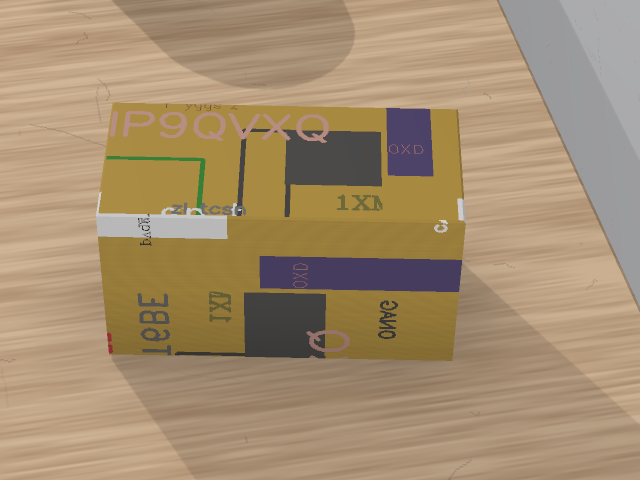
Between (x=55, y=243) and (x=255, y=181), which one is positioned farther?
(x=55, y=243)

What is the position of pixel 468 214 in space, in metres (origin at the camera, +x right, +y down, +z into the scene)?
(0.060, -0.010, 0.734)

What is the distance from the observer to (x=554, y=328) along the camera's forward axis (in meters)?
0.69

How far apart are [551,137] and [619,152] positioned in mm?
86

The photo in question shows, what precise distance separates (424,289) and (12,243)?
0.568ft

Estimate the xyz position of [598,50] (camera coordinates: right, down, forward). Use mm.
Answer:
(131, -89, 856)

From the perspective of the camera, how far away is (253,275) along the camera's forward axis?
25.41 inches

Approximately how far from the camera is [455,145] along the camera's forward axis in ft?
2.15

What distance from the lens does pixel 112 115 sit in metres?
0.66

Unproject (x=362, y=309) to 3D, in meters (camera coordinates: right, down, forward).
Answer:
(0.015, 0.025, 0.657)

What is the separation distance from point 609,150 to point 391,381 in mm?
239

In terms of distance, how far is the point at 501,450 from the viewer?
64.6 cm

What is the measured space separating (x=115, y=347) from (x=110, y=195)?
0.07m

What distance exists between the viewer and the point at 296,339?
0.67 metres

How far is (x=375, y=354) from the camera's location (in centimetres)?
67.3

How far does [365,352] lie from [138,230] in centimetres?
10.0

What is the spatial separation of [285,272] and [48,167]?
0.15 m

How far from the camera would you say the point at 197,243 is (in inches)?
24.99

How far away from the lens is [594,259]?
71.6 centimetres

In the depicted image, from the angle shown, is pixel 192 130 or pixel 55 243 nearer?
pixel 192 130

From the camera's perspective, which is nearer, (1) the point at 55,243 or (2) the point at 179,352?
(2) the point at 179,352
